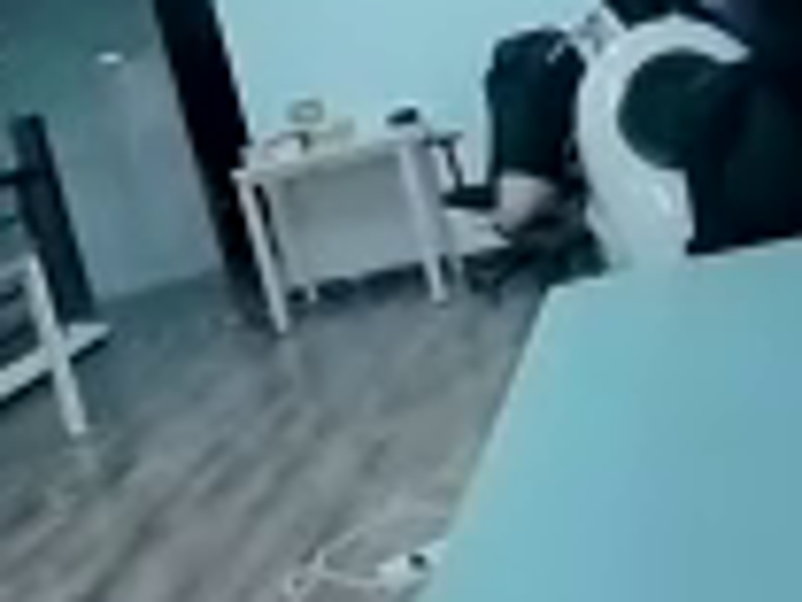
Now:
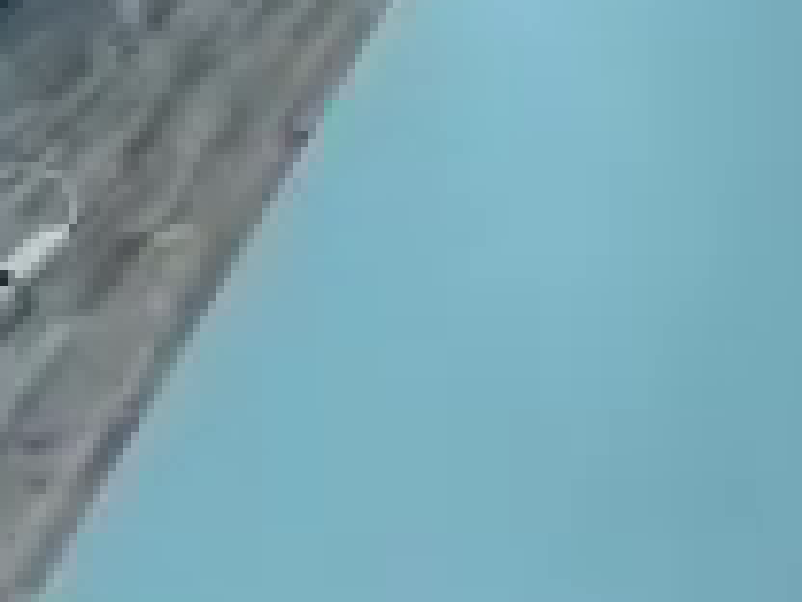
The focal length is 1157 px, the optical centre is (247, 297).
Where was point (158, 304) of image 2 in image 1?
out of view
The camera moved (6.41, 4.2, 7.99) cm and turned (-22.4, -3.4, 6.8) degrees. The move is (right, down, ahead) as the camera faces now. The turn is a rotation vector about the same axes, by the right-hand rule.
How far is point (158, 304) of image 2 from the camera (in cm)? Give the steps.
Same point in image 1: out of view, so can't triangulate
Depth ≈ 212.8 cm
